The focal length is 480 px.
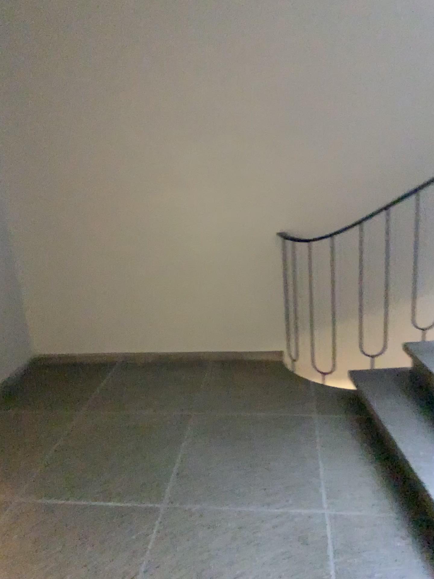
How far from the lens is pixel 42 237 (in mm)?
3301

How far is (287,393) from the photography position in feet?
9.42

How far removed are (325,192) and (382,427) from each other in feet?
4.75

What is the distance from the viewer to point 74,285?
132 inches

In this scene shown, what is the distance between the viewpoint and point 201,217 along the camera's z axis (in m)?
3.12

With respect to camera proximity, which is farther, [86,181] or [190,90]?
[86,181]

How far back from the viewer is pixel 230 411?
8.89 ft

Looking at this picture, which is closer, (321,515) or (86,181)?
(321,515)

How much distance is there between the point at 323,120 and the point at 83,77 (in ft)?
4.92

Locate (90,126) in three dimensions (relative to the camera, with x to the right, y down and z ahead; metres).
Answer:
(-0.80, -1.00, 3.05)

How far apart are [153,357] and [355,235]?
1.61 metres

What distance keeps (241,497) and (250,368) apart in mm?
1260

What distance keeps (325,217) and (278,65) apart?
946 millimetres

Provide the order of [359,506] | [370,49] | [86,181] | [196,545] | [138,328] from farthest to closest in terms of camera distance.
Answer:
[138,328]
[86,181]
[370,49]
[359,506]
[196,545]

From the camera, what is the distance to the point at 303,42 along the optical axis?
276 centimetres

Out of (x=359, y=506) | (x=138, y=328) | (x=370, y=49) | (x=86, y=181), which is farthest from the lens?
(x=138, y=328)

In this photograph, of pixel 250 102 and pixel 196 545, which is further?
pixel 250 102

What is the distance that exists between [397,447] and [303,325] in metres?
1.27

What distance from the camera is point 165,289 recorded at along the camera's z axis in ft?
10.8

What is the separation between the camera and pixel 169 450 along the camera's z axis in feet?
7.85

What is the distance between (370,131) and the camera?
2.84m

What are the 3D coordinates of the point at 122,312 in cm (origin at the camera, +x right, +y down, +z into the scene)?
(-66, 20, 337)

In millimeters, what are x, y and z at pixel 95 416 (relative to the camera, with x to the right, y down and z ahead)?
(-698, 767, 2752)
